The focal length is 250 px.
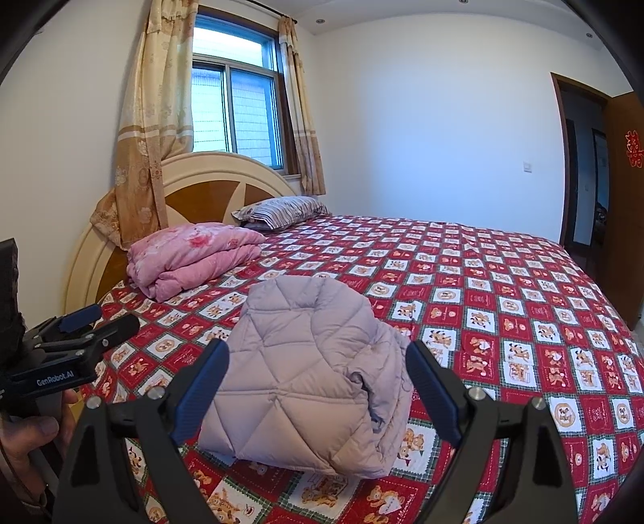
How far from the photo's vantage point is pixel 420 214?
211.0 cm

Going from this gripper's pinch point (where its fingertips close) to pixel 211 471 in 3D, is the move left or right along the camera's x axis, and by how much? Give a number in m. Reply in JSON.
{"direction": "left", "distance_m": 0.143}

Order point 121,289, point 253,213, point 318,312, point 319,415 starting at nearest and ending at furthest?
point 319,415
point 318,312
point 121,289
point 253,213

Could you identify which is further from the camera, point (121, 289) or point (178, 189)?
point (178, 189)

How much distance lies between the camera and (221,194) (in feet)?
4.507

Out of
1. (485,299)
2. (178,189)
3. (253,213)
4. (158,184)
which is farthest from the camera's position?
(253,213)

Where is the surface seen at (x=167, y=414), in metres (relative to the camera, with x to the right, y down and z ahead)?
(-0.053, 0.051, 0.067)

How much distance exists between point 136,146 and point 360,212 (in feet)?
6.643

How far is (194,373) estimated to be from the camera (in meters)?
0.089

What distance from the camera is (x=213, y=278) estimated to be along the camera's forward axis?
2.795ft

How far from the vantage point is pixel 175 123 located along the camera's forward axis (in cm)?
98.7

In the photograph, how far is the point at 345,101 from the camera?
1958 millimetres

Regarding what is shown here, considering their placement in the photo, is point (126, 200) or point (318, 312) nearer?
point (318, 312)

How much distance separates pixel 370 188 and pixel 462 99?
129.3cm

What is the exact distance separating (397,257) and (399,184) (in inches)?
59.74

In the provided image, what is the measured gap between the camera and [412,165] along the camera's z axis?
1.962m

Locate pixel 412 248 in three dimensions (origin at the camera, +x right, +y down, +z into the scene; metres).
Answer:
(0.403, -0.111, 0.955)

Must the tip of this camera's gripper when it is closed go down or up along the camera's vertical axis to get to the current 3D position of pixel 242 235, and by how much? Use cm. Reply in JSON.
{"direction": "up", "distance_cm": 19.8}

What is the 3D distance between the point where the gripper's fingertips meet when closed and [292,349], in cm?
18.7

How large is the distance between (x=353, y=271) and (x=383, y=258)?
0.154 metres

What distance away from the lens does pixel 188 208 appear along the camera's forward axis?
3.954ft

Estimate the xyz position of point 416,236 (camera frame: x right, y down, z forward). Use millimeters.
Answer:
(491, -187, 1107)

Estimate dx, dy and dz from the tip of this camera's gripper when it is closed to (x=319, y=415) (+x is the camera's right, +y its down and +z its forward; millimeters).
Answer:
(4, 105, 91)

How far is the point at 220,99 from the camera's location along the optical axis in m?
1.357

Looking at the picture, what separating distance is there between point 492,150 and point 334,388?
235.0 centimetres

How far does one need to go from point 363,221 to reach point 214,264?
97.1 cm

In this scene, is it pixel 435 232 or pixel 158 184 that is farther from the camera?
pixel 435 232
